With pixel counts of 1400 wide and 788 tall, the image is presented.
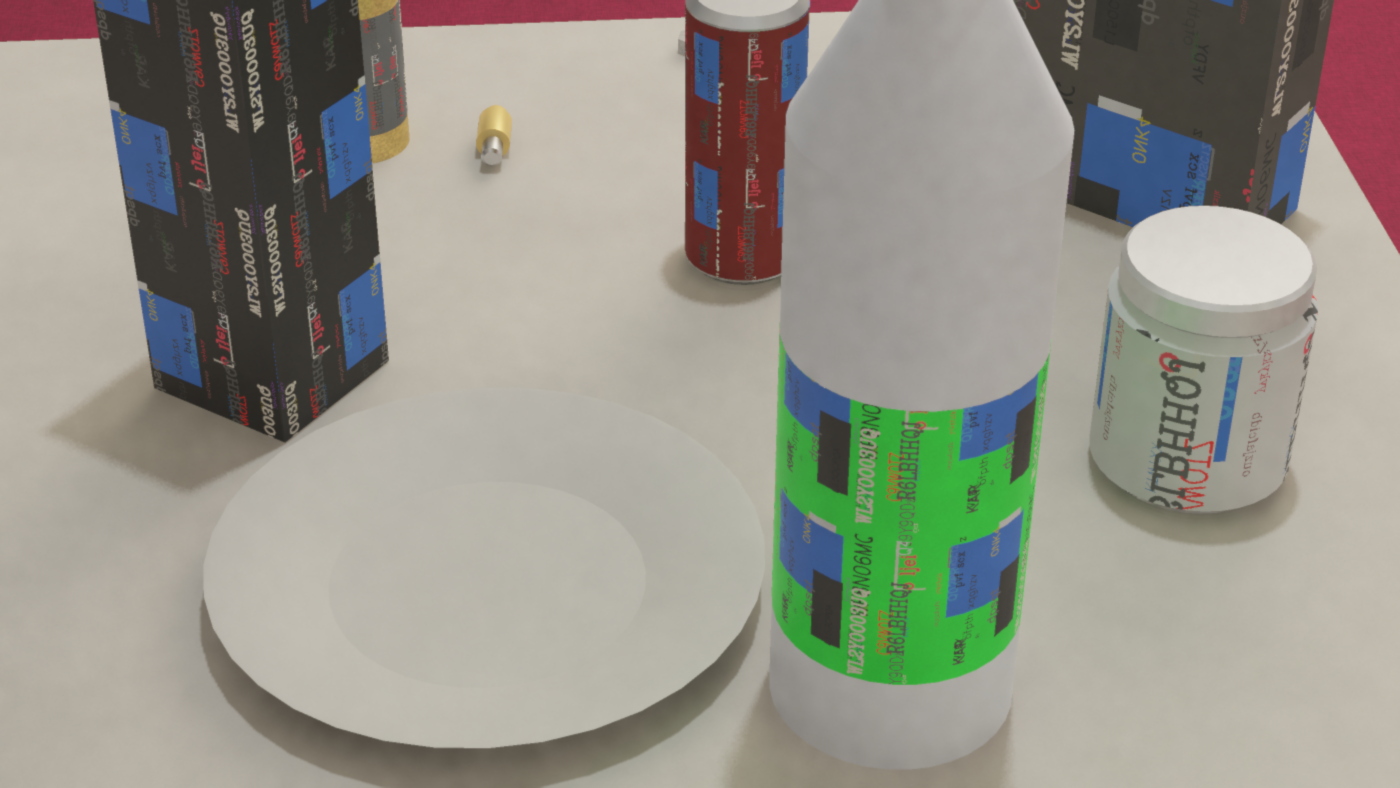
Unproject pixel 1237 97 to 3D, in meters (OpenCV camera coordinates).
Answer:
(0.235, -0.130, 1.062)

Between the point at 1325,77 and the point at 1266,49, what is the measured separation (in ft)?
5.35

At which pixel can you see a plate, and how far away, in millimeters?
(484, 567), 925 millimeters

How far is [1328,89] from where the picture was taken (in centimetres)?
258.2

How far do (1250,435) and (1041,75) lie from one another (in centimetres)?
26.1

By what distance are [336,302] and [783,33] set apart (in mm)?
217

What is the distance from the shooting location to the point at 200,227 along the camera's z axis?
95.1 cm

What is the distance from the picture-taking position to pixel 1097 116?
1113 millimetres

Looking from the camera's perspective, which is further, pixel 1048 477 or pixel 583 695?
pixel 1048 477

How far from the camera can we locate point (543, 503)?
957 millimetres

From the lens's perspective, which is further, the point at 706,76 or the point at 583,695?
the point at 706,76

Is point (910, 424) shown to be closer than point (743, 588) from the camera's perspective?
Yes

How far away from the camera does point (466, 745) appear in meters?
0.83

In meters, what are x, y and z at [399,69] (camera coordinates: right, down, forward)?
(-0.144, -0.155, 1.161)

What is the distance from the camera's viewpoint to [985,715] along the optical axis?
846mm

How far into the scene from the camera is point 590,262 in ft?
3.62

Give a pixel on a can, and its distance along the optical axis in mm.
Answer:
(739,131), 1040 mm

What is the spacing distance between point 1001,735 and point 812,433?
152 mm

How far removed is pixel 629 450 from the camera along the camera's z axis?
969 millimetres
